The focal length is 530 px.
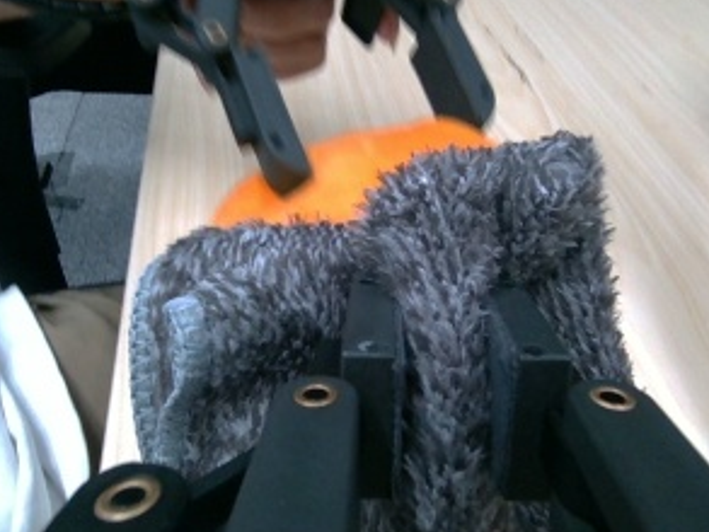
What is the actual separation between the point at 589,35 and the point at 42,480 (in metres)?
0.480

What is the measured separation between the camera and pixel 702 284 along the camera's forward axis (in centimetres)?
24.8

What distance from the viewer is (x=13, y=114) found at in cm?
39.2

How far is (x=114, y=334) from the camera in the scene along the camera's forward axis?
1.103 feet

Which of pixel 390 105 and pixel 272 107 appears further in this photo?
pixel 390 105

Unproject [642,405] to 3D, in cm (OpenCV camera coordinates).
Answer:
(3.6, 1.8, 6.4)

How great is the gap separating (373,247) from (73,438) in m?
0.269

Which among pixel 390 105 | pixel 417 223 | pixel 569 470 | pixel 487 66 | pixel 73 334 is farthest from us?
pixel 487 66

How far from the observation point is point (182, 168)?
12.72 inches

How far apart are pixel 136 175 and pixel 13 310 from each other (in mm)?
1130

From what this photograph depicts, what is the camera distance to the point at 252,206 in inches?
5.52

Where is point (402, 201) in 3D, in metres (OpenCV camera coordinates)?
(0.008, -0.010, 0.086)

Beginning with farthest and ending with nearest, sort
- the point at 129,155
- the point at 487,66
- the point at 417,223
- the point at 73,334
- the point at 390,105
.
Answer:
the point at 129,155 → the point at 487,66 → the point at 390,105 → the point at 73,334 → the point at 417,223

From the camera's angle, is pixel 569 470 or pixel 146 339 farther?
pixel 146 339

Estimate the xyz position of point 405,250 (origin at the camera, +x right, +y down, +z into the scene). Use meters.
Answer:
(0.008, -0.002, 0.084)

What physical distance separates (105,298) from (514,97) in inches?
12.38

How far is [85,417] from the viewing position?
30.3 centimetres

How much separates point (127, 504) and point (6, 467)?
262 mm

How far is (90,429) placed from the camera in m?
0.301

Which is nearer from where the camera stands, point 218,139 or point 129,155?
point 218,139

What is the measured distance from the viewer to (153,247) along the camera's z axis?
27.9 cm

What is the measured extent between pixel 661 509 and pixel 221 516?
0.050m

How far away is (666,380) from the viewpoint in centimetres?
21.5
